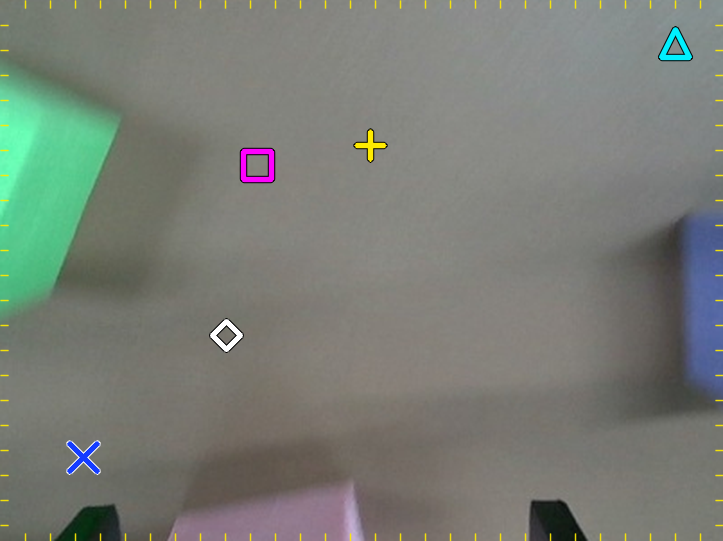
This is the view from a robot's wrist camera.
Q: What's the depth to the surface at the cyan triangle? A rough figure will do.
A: About 23 cm.
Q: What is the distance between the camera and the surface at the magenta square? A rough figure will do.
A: About 23 cm.
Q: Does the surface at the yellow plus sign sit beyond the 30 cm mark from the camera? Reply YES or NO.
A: NO.
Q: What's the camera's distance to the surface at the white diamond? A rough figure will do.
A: About 24 cm.
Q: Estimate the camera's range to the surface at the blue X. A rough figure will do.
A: About 24 cm.
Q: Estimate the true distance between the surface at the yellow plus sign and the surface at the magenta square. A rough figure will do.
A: About 4 cm.
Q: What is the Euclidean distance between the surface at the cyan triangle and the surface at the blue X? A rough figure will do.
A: About 25 cm.
